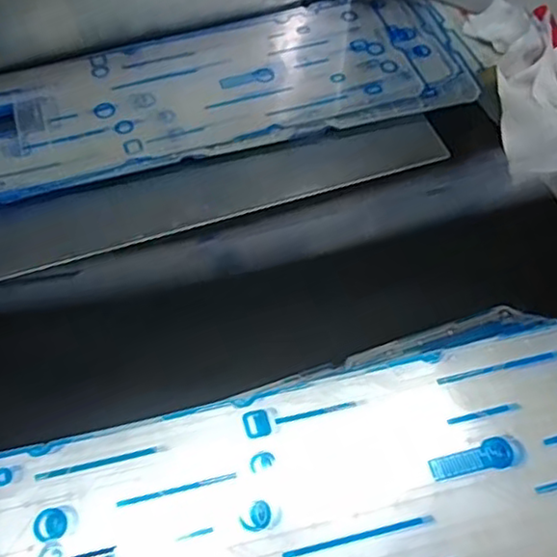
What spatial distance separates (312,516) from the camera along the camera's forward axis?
0.908 feet

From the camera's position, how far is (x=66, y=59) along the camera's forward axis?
457mm

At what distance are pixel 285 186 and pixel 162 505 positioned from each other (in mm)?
218

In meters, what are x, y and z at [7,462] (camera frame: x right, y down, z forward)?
(-0.124, 0.084, 0.280)

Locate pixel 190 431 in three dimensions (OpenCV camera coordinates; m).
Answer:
(-0.041, 0.071, 0.292)

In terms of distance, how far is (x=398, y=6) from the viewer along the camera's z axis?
0.498 m

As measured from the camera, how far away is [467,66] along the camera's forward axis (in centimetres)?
46.8

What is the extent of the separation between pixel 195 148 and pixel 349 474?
0.747ft

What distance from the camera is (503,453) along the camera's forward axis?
11.63 inches

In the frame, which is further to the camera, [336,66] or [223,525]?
[336,66]

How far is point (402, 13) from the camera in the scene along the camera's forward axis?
493mm

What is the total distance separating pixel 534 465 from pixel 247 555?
0.135m

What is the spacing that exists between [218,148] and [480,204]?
201 mm

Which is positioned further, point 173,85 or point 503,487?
point 173,85

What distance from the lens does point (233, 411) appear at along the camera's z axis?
0.976 feet

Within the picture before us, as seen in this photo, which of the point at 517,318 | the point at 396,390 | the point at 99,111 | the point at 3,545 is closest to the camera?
the point at 3,545

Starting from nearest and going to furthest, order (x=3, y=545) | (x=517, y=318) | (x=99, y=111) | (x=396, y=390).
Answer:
(x=3, y=545)
(x=396, y=390)
(x=517, y=318)
(x=99, y=111)

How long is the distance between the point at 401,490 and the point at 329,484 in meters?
0.032

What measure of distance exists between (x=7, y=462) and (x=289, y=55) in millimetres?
334

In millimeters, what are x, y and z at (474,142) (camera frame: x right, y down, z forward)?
(133, -93, 450)

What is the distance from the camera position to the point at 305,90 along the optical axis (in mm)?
444

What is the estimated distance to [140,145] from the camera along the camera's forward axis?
0.409 meters

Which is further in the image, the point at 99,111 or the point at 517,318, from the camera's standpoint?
the point at 99,111
